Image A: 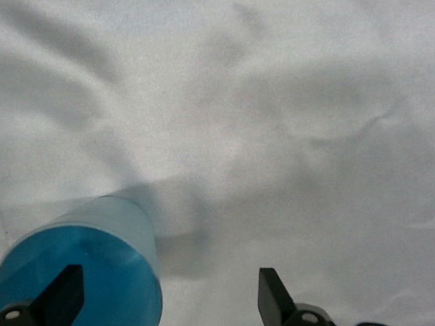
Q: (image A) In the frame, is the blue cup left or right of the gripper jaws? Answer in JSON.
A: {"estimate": "left"}
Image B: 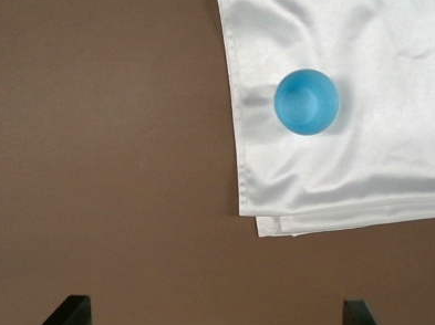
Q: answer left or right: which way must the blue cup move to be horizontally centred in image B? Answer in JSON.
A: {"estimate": "left"}
